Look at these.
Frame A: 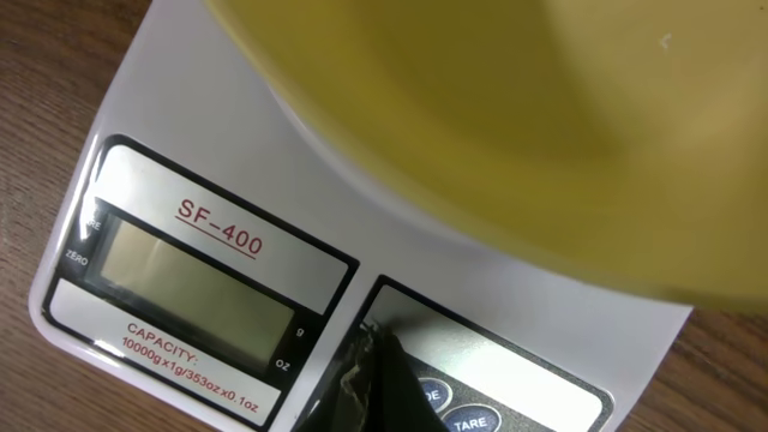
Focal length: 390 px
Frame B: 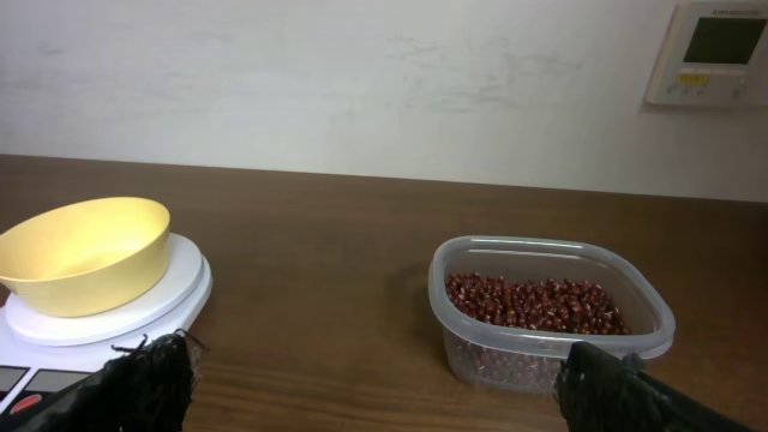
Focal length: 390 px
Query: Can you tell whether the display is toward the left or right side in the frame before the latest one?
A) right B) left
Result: B
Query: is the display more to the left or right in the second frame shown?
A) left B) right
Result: B
